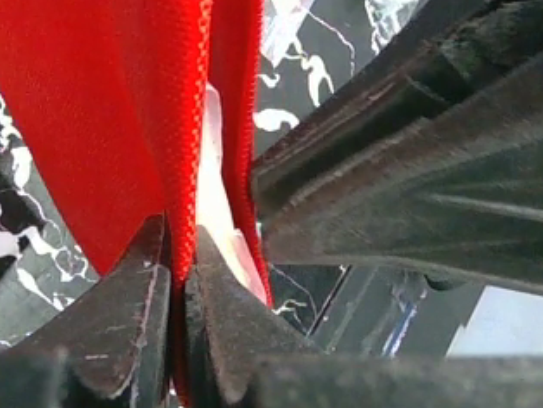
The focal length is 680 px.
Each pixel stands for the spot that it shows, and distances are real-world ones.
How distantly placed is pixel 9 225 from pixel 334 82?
0.698ft

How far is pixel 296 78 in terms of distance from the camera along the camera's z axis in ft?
1.232

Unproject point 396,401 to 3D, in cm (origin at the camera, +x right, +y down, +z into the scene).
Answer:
(0.6, 0.9, 3.4)

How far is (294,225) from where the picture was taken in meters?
0.143

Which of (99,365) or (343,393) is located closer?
(343,393)

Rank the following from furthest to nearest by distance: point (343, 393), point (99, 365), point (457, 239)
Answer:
point (457, 239) → point (99, 365) → point (343, 393)

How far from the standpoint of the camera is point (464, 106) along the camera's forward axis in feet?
0.409

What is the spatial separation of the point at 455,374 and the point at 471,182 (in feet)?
0.350

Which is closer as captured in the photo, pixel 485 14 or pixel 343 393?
pixel 343 393

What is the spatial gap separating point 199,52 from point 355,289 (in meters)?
0.331

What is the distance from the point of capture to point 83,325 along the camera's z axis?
86mm

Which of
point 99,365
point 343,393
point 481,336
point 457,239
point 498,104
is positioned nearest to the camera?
point 343,393

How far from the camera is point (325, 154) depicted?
149mm

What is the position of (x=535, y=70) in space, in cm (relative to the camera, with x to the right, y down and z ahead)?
(4.3, -2.2, 11.7)

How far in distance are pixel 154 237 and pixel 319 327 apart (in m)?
0.281

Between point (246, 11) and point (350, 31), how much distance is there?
0.919 feet

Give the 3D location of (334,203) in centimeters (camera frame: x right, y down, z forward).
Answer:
(1.2, 0.0, 13.8)

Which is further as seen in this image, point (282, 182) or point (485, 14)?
point (282, 182)

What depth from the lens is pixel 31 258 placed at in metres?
0.268

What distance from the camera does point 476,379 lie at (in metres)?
0.035

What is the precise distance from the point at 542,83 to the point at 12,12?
0.383ft

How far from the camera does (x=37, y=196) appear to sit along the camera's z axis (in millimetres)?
269

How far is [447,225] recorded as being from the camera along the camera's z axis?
0.485ft
